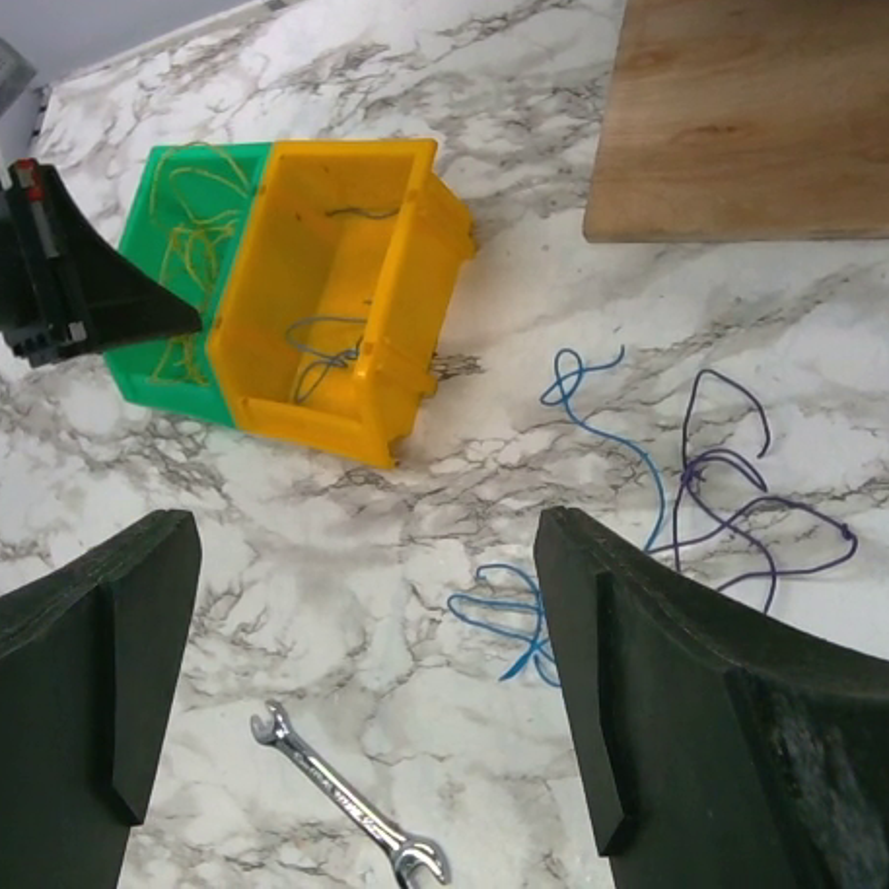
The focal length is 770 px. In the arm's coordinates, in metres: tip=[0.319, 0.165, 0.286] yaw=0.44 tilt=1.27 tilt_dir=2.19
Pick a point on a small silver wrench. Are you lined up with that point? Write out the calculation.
Small silver wrench: at (411, 851)
Where the gripper would land if lowered vertically: (665, 628)
Error right in the image ≈ -0.145 m
Error up in the image ≈ -0.108 m
Image right, in the arm's axes = (cos(yaw), sin(yaw)) = (cos(0.44), sin(0.44)) = (0.905, 0.426)
Image up, in the arm's axes = (-sin(yaw), cos(yaw)) = (-0.426, 0.905)
Move = error right · image right + error up · image up = -0.145 · (0.905, 0.426) + (-0.108) · (-0.426, 0.905) = (-0.085, -0.160) m
Target = tip + move = (0.319, 0.165) + (-0.085, -0.160) = (0.234, 0.005) m
Distance to move = √((-0.085)² + (-0.160)²) = 0.181 m
Lined up (within 0.02 m)? 0.181 ≥ 0.02, so no
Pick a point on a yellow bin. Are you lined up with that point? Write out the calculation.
Yellow bin: at (358, 238)
Where the gripper would land if lowered vertically: (665, 628)
Error right in the image ≈ -0.167 m
Error up in the image ≈ 0.268 m
Image right, in the arm's axes = (cos(yaw), sin(yaw)) = (cos(0.44), sin(0.44)) = (0.905, 0.426)
Image up, in the arm's axes = (-sin(yaw), cos(yaw)) = (-0.426, 0.905)
Move = error right · image right + error up · image up = -0.167 · (0.905, 0.426) + 0.268 · (-0.426, 0.905) = (-0.265, 0.171) m
Target = tip + move = (0.319, 0.165) + (-0.265, 0.171) = (0.054, 0.336) m
Distance to move = √((-0.265)² + 0.171²) = 0.315 m
Lined up (within 0.02 m)? 0.315 ≥ 0.02, so no
